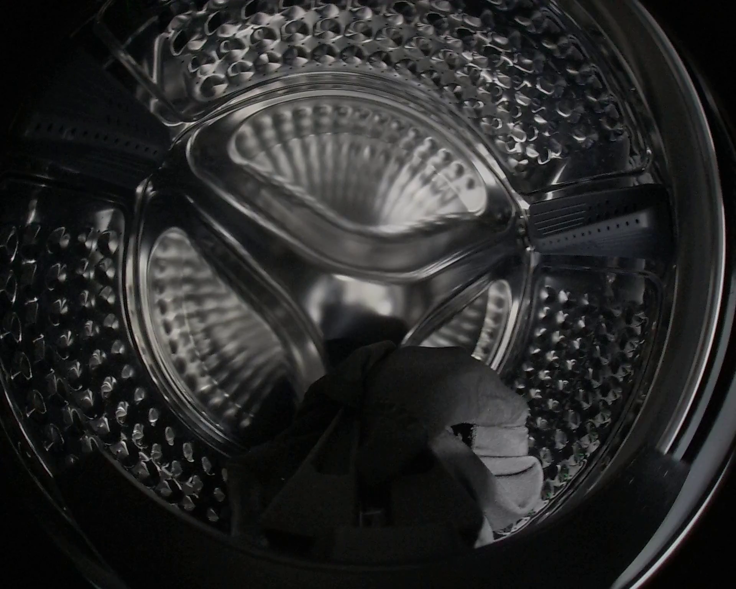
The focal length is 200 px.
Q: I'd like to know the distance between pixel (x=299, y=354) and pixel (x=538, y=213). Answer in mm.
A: approx. 299 mm
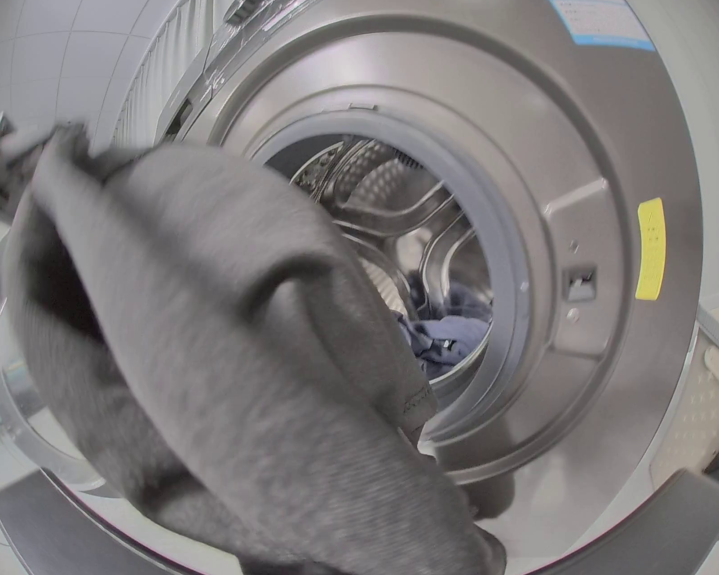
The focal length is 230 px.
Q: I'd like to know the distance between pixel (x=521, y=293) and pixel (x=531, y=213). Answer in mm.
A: approx. 47 mm
